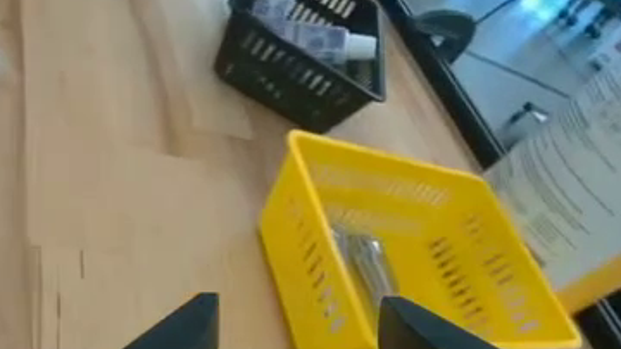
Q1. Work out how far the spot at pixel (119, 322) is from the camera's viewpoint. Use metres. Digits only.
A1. 0.212

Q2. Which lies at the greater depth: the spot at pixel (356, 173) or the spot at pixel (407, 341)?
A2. spot at pixel (356, 173)

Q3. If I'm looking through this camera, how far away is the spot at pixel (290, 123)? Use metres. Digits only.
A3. 0.382

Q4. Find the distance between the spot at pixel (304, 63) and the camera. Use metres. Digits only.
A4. 0.352

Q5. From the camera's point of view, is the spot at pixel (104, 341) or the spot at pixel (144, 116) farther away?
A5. spot at pixel (144, 116)

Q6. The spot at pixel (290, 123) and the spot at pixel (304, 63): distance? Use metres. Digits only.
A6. 0.047

